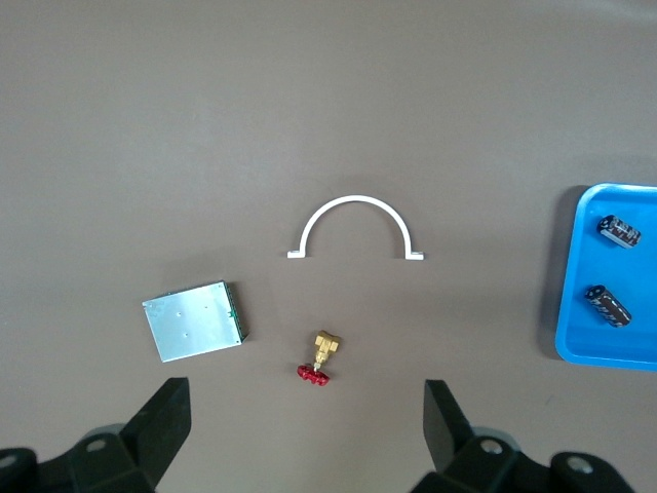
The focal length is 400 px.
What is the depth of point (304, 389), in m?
0.640
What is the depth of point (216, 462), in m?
0.664
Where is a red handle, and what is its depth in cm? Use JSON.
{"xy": [314, 375], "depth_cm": 60.1}
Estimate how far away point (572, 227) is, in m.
0.583
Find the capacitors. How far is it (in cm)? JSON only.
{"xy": [608, 306], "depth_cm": 56.2}
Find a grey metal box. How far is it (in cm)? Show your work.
Location: (192, 320)
Endpoints: (151, 332), (237, 311)
Size in the image = √((237 − 151)² + (332 − 311)²) = 89 px
Real size ≈ 13.7 cm
Distance = focal length × real size / size in the image = 400 × 13.7 / 89 = 61.6 cm
